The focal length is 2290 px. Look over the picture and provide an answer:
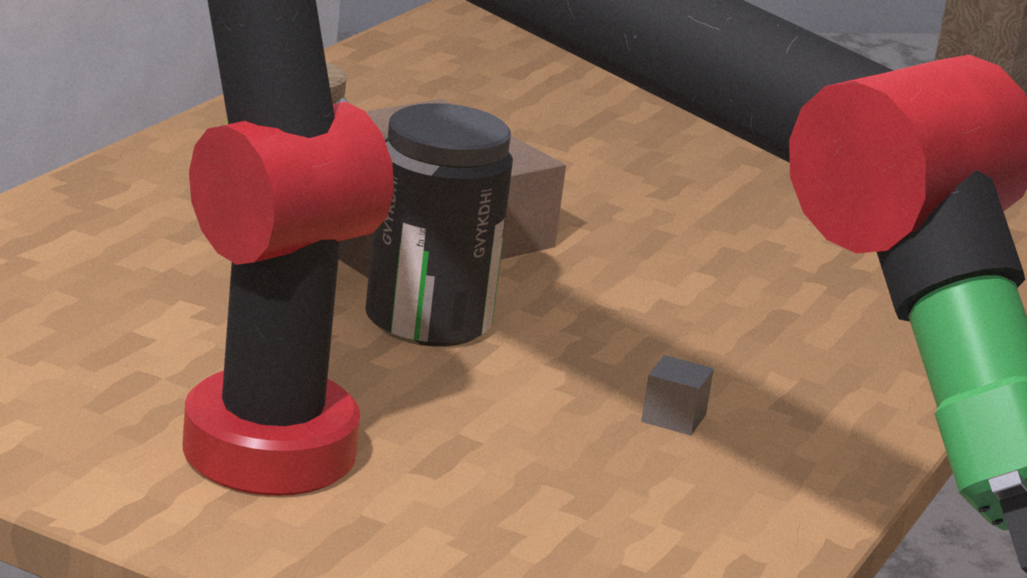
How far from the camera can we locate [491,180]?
1.437 meters

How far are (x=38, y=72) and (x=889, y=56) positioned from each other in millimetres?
3147

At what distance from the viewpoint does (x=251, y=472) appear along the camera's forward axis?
50.07 inches

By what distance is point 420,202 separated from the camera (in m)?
1.433

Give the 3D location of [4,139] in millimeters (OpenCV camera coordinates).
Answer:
(-410, -120, 1851)

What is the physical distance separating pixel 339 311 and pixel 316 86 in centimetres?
30.7

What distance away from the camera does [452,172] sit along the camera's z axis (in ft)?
4.678

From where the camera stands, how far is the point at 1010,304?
0.977m

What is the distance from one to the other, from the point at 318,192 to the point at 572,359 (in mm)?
316

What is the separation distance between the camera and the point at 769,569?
1.272 metres

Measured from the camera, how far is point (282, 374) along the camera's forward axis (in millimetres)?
1271

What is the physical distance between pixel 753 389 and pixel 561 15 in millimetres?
453

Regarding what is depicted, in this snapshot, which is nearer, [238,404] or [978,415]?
[978,415]

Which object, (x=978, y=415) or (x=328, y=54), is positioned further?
(x=328, y=54)

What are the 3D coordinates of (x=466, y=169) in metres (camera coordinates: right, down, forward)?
(-0.029, -0.075, 1.429)

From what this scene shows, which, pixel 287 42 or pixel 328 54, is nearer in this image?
pixel 287 42

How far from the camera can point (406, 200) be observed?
1437 mm
